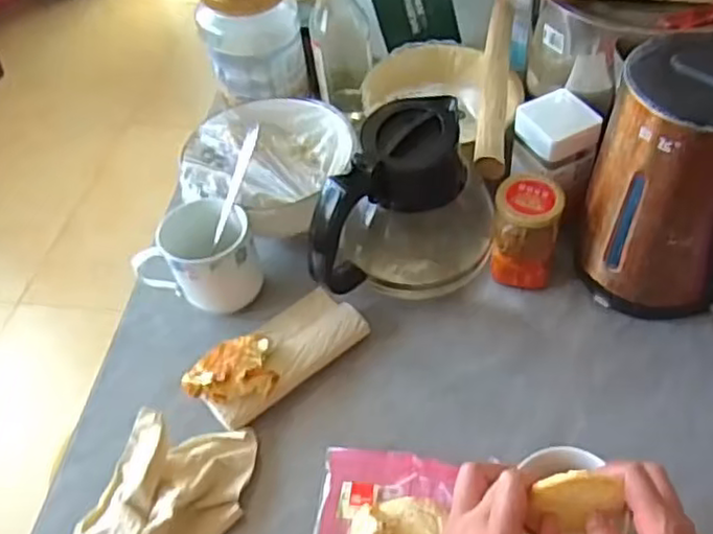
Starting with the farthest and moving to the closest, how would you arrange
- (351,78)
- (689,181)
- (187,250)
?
(351,78) → (187,250) → (689,181)

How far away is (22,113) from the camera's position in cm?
199.1

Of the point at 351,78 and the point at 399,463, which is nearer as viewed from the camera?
the point at 399,463

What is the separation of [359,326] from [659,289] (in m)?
0.287

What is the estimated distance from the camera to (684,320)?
0.639 m

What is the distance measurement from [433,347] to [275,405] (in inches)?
6.10

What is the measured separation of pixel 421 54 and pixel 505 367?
38.4cm

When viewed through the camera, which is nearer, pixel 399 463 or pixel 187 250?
pixel 399 463

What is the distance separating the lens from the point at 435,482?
55.6cm

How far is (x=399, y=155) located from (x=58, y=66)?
1841 millimetres

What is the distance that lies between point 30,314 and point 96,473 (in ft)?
3.345

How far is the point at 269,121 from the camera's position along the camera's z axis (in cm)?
77.8

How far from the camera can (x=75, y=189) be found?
5.687ft

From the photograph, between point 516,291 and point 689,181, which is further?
point 516,291

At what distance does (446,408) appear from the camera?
614mm

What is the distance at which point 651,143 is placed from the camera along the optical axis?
0.512 metres

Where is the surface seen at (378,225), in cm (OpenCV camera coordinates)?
(2.7, -3.8, 64.7)

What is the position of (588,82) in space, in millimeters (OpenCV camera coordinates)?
(234, -184, 654)

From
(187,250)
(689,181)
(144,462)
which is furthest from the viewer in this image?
(187,250)

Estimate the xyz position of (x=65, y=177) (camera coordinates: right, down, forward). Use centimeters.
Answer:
(-66.7, -21.0, 177.4)

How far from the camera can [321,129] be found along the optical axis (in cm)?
75.1

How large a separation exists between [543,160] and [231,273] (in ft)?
1.029

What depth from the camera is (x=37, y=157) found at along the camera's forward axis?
72.62 inches
